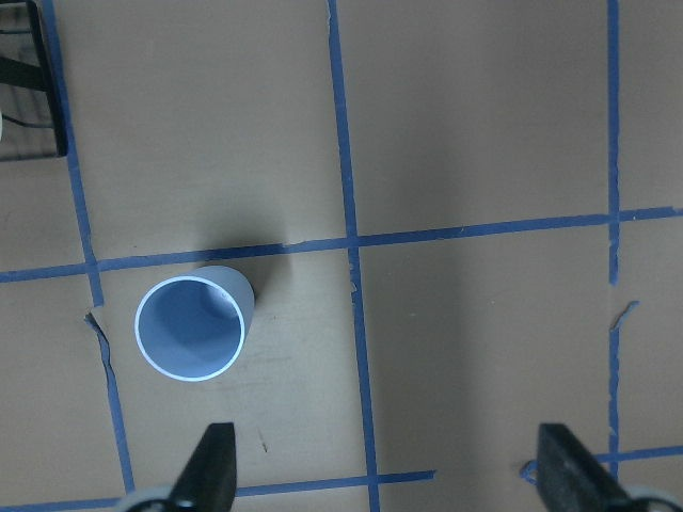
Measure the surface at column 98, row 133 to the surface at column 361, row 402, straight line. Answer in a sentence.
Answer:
The distance separating the surface at column 98, row 133 and the surface at column 361, row 402 is roughly 34.4 centimetres.
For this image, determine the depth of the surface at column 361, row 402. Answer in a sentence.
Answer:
Seen from the camera, the surface at column 361, row 402 lies at a depth of 48.0 centimetres.
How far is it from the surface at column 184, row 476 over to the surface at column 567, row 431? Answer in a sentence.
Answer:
A straight line from the surface at column 184, row 476 to the surface at column 567, row 431 would be 10.2 centimetres long.
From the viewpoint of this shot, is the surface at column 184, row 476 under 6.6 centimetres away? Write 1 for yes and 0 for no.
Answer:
0
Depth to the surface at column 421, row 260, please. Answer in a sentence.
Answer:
Judging by eye, the surface at column 421, row 260 is 45.7 centimetres from the camera.
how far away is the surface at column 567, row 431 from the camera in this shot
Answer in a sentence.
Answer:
The estimated depth of the surface at column 567, row 431 from the camera is 13.7 centimetres.
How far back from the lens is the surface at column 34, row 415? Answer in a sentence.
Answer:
Looking through the camera, the surface at column 34, row 415 is about 47.8 centimetres away.
